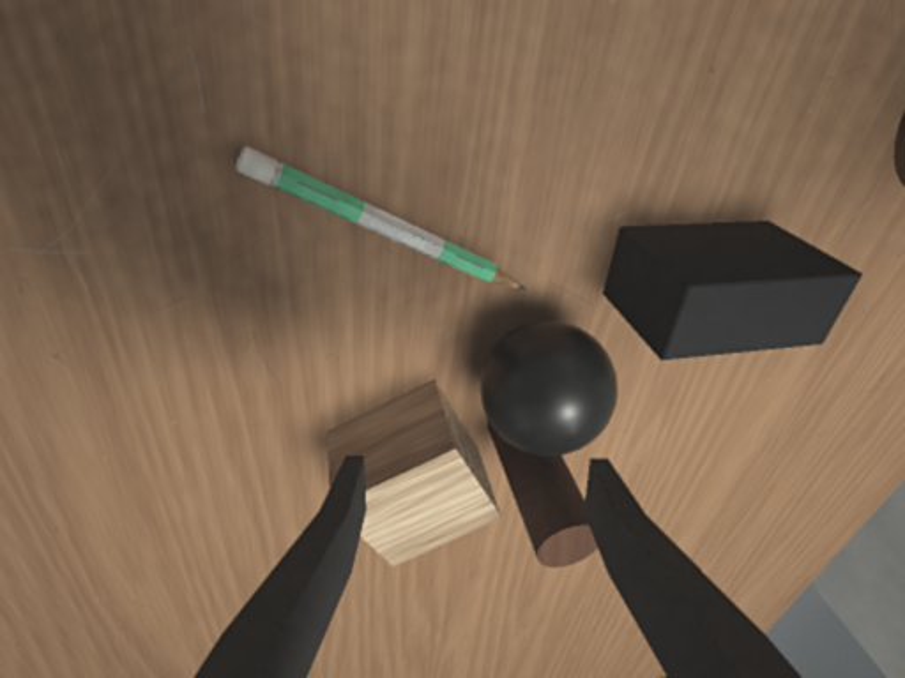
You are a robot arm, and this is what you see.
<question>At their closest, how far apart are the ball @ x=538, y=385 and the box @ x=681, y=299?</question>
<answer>0.014 m.</answer>
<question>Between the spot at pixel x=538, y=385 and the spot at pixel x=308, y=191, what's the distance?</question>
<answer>0.105 m.</answer>
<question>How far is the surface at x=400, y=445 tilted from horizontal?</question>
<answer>90°.</answer>
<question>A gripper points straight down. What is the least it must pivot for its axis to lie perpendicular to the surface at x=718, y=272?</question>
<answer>90°.</answer>
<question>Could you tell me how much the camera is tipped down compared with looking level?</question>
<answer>52°.</answer>
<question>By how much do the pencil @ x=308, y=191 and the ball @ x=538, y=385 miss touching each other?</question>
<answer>0.013 m.</answer>
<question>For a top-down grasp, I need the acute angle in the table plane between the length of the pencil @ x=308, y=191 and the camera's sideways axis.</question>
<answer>31°.</answer>
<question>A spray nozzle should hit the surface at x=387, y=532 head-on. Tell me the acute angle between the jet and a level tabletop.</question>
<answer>90°.</answer>
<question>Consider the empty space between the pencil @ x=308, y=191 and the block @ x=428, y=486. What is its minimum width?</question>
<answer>0.056 m.</answer>
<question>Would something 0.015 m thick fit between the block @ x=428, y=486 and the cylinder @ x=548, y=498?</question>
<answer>Nope.</answer>
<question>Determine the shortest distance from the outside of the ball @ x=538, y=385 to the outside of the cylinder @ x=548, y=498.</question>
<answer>0.005 m.</answer>
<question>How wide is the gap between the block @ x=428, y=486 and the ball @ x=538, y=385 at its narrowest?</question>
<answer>0.016 m.</answer>
